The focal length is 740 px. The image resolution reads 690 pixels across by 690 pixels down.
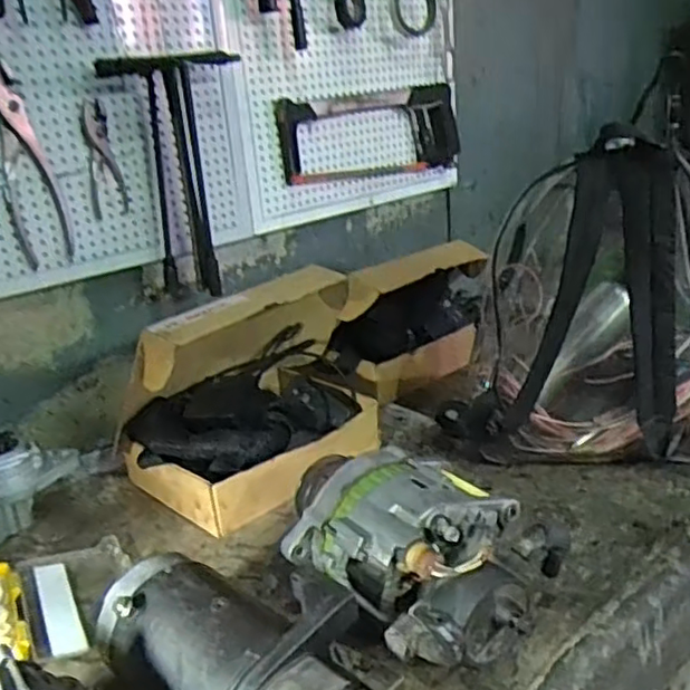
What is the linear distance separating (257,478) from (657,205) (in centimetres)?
53.0

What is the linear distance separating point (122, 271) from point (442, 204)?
72.3 centimetres

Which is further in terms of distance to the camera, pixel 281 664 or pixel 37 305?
pixel 37 305

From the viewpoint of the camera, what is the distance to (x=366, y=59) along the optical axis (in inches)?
48.42

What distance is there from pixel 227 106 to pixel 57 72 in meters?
0.254

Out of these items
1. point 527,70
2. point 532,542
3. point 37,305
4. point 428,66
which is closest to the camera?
point 532,542

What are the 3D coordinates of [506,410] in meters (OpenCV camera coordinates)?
(0.200, 0.081, 0.913)

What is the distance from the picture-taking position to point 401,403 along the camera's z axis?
1.154m

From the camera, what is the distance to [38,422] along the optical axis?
3.465 ft

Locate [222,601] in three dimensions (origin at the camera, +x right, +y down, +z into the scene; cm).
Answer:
(-9.5, 19.9, 57.1)

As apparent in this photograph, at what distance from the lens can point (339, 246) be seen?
1358mm

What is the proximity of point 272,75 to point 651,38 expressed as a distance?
1.120 m

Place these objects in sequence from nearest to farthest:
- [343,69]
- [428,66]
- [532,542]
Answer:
[532,542] < [343,69] < [428,66]

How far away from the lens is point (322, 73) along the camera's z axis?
3.820 feet

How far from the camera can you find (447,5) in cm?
130.6

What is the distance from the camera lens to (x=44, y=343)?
1.007 metres

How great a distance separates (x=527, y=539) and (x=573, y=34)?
1.367 metres

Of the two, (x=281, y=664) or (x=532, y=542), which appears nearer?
(x=281, y=664)

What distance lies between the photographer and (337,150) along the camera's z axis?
4.069 ft

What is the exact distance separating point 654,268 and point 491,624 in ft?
1.425

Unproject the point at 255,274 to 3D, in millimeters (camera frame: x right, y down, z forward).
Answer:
(-151, -119, 1243)

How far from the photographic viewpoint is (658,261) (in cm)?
79.8

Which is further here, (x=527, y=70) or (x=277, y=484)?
(x=527, y=70)
